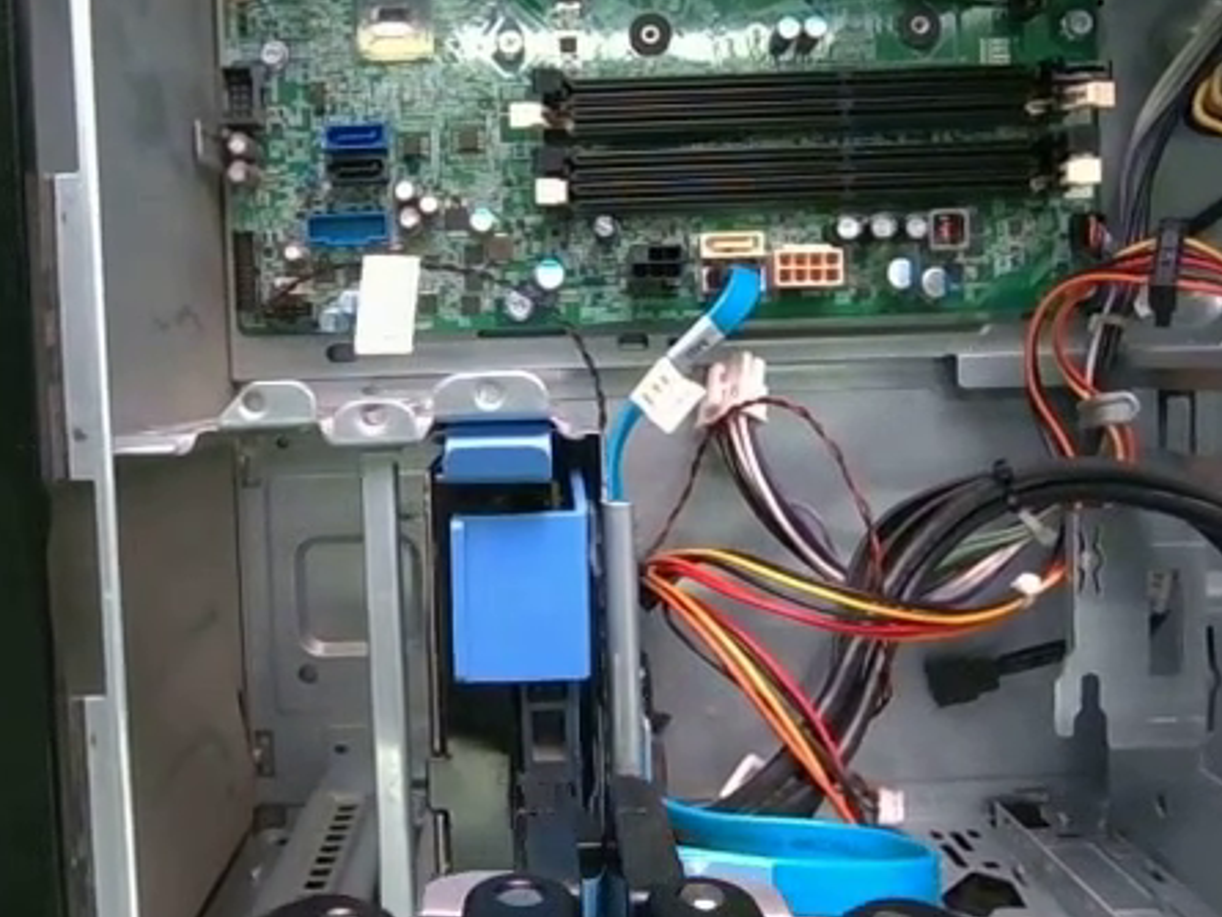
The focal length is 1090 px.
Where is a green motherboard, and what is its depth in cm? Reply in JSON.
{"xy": [572, 34], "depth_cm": 30.1}
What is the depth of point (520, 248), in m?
0.302
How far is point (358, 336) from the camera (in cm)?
24.1
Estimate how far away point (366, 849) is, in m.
0.275
